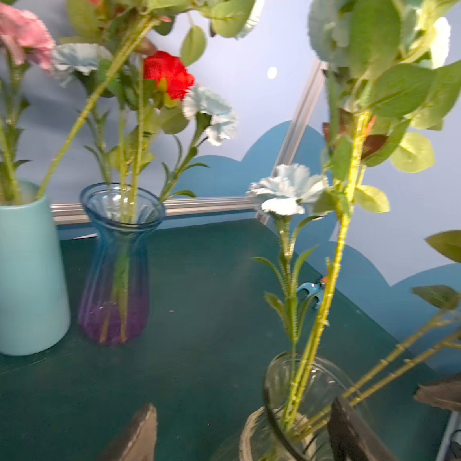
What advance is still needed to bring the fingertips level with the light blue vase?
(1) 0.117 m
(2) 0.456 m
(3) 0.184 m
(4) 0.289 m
3
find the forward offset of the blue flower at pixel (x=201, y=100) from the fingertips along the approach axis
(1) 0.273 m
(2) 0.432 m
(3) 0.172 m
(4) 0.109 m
1
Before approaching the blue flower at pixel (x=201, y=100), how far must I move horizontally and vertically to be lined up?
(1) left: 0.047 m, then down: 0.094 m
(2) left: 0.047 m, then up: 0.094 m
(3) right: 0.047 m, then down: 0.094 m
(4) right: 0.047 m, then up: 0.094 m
2
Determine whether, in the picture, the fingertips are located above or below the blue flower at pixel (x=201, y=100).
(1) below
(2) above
1
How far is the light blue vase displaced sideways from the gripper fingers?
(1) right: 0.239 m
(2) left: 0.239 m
2
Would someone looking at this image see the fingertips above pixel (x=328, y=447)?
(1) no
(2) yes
2
